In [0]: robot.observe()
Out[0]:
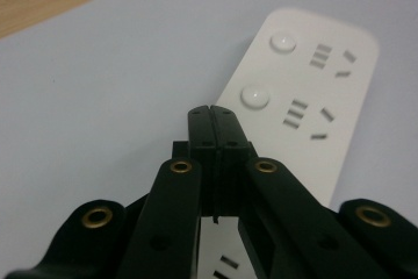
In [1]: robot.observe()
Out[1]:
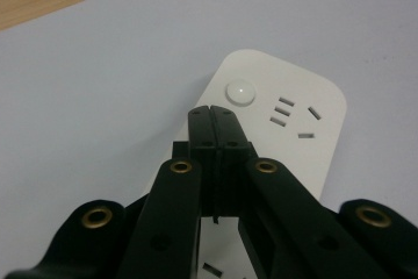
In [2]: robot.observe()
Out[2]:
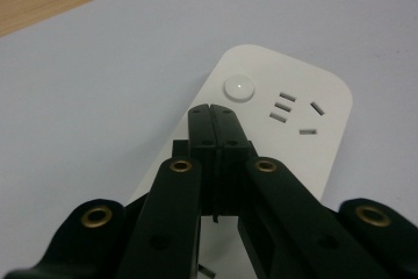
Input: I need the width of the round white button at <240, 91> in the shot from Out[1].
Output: Somewhere near 1.4 centimeters.
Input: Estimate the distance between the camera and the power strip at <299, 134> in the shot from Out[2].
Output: Looks like 11.3 centimeters.
